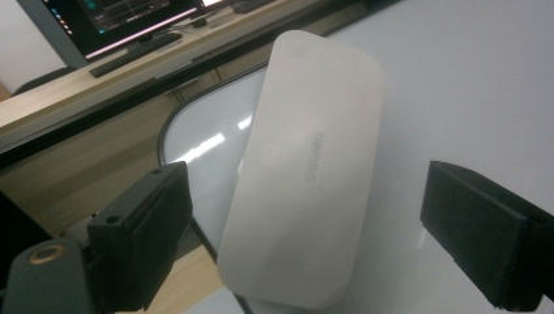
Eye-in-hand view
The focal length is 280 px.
* **the dark monitor near 123,22 / point 137,42 distance:** 9.9 cm
* **range to the dark monitor near 123,22:** 130.6 cm
* **3D dist point 169,63 to the eraser near 307,170:** 116.8 cm
* **point 169,63 z distance from camera:** 114.6 cm
* **point 35,200 vs point 271,101 depth delta:** 97.3 cm
* **the eraser near 307,170 depth value:** 14.2 cm
* **point 222,168 camera depth:** 14.9 cm
